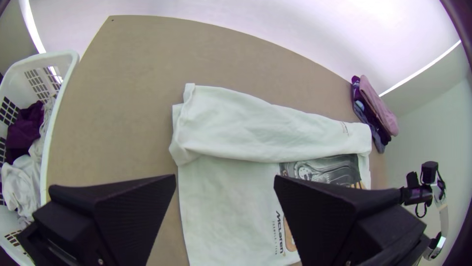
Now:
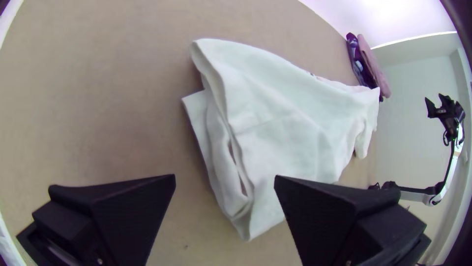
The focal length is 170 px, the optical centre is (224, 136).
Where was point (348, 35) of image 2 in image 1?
[353, 78]
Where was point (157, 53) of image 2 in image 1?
[168, 83]
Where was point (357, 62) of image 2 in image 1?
[357, 102]
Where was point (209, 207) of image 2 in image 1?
[173, 164]
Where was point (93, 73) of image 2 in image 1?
[136, 86]
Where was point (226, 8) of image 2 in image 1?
[216, 60]
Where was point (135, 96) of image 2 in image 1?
[153, 100]
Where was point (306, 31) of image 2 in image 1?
[290, 75]
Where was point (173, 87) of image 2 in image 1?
[172, 100]
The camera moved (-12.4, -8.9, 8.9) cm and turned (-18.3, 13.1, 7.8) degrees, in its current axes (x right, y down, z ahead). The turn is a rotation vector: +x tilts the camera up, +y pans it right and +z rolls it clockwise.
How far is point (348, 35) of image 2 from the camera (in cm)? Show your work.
Match in image 1: (353, 78)
Lens distortion: too large to triangulate
Estimated depth ≈ 48.1 cm
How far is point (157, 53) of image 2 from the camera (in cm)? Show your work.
Match in image 1: (168, 83)
Lens distortion: too large to triangulate
Estimated depth ≈ 13.6 cm
